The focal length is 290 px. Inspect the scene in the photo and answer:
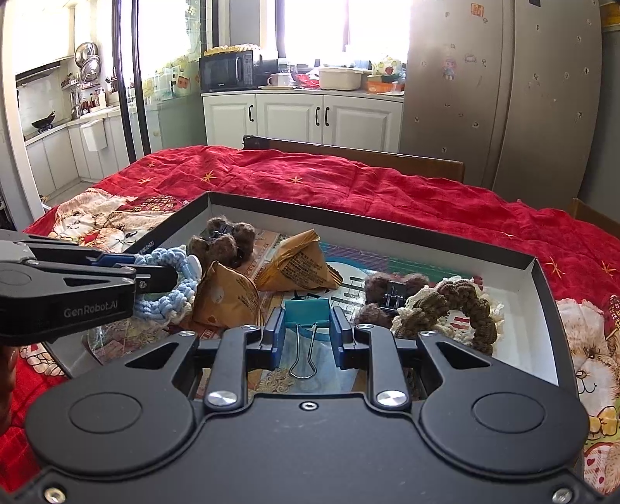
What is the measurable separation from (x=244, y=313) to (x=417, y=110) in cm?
115.6

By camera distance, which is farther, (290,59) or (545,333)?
(290,59)

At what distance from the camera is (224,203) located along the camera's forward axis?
0.279 metres

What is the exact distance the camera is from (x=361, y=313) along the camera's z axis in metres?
0.160

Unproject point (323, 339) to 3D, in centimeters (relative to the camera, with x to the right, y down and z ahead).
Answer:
(1.0, 6.1, 17.7)

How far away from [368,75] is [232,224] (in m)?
1.717

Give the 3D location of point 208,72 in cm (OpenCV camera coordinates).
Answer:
(-68.7, -118.3, 166.3)

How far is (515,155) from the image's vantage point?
936mm

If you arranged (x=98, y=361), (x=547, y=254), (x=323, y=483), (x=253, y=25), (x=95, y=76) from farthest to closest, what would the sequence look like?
(x=95, y=76)
(x=253, y=25)
(x=547, y=254)
(x=98, y=361)
(x=323, y=483)

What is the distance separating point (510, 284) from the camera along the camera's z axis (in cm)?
20.0

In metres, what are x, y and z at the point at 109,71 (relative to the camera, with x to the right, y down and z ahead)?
(-2.411, -2.096, 2.418)

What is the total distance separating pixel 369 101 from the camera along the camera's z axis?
55.55 inches

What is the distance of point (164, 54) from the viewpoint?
1499mm

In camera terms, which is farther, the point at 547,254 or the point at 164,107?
the point at 164,107

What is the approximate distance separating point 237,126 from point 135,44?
919 mm

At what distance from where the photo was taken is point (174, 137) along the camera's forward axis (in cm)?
187.8

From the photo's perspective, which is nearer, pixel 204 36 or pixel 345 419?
pixel 345 419

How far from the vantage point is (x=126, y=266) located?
0.150 m

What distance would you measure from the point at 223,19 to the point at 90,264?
238.9 centimetres

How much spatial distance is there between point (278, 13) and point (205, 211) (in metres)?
2.187

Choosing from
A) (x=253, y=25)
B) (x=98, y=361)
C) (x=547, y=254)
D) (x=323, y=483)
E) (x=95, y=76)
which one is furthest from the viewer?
(x=95, y=76)

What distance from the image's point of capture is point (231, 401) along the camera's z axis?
0.054 meters

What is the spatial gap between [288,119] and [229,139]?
19.40 inches
